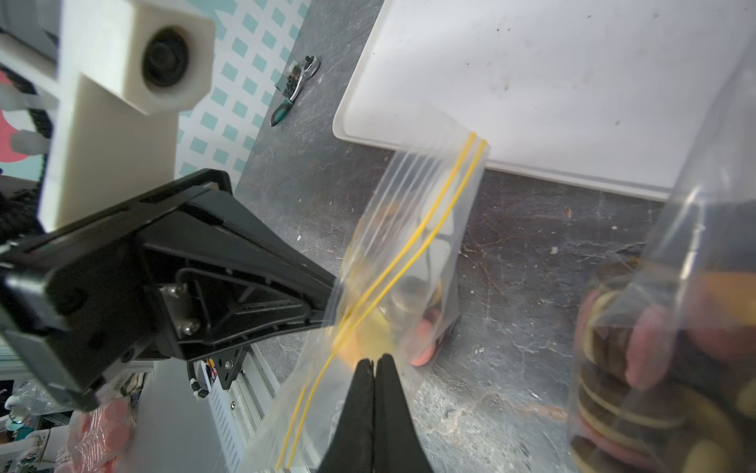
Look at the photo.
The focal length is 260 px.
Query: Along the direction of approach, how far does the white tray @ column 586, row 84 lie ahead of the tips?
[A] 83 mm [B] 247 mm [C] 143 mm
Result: [C]
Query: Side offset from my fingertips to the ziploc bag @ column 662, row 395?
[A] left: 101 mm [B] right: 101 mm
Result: [B]
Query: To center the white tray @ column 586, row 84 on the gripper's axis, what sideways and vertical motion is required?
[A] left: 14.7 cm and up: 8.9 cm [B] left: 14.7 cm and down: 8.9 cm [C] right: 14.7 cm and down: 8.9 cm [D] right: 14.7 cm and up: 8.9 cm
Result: [D]
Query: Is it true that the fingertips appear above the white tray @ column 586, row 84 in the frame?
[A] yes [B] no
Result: [B]
